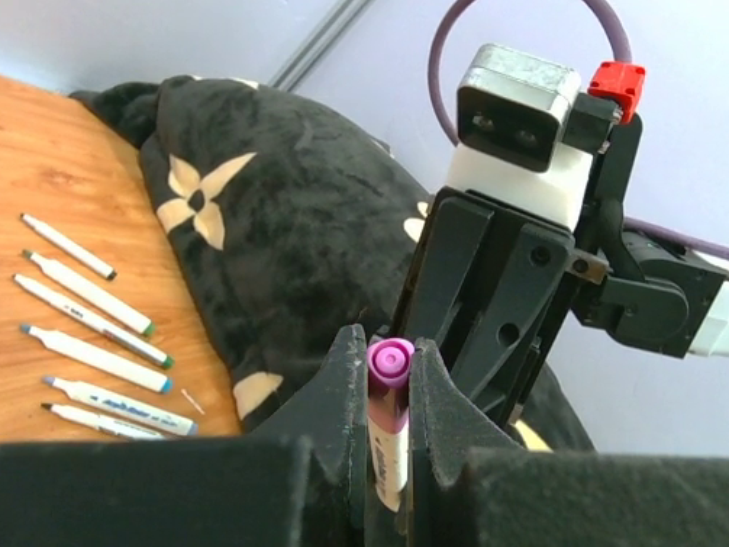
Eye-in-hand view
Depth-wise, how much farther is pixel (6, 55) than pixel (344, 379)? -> Around 50.0 cm, I think.
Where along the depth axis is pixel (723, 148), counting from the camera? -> Around 68.3 cm.
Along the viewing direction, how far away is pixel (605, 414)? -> 74.0 cm, roughly.
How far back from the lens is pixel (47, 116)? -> Approximately 60.8 cm.
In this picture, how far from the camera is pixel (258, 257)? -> I'd estimate 53.8 cm.
